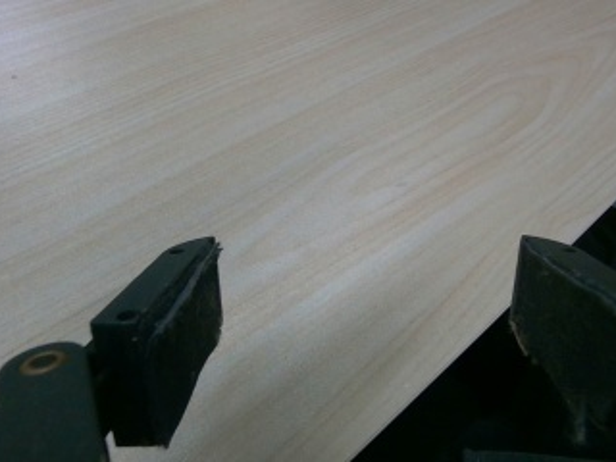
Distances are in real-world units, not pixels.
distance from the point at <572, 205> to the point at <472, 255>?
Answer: 5 cm
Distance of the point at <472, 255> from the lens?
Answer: 15 cm
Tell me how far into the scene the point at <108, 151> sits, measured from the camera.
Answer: 16 cm
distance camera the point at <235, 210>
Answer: 15 cm
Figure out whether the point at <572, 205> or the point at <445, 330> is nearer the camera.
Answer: The point at <445, 330>
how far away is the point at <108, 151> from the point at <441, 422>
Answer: 15 cm
